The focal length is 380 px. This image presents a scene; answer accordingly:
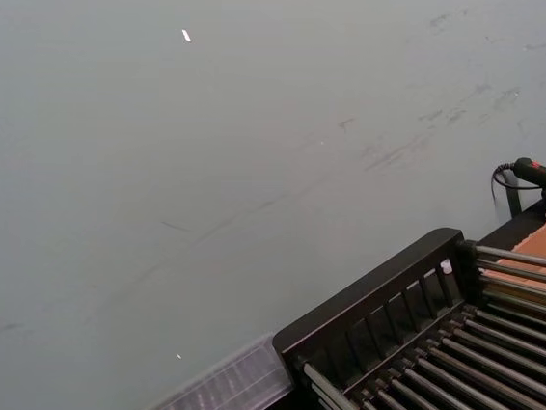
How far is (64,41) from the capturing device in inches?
13.77

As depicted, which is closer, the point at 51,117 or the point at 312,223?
the point at 51,117

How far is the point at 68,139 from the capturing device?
374 mm

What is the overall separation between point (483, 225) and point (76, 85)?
57.4 centimetres

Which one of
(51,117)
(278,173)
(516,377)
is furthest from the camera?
(278,173)

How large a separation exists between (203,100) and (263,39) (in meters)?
0.090

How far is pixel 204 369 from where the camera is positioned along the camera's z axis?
469 mm

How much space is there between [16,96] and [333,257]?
1.252 ft

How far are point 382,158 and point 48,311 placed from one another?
1.385 feet

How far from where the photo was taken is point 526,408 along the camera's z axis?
0.276 m

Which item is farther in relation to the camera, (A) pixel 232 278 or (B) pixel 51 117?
(A) pixel 232 278

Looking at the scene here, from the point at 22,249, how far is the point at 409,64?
1.585 feet

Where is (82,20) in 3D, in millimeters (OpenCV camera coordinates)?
(-171, -166, 348)

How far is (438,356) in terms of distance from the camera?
0.366 m

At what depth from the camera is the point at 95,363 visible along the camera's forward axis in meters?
0.431

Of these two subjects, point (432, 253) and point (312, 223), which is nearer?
point (432, 253)

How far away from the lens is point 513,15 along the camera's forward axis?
1.696 ft

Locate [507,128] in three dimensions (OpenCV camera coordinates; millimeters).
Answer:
(354, -115, 561)

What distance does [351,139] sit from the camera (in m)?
0.469

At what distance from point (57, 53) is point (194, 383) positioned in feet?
1.239

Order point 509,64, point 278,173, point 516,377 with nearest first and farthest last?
point 516,377 < point 278,173 < point 509,64

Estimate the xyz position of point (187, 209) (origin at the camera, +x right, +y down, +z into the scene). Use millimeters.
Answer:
(-93, 5, 424)

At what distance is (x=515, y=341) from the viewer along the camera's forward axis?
1.095 feet
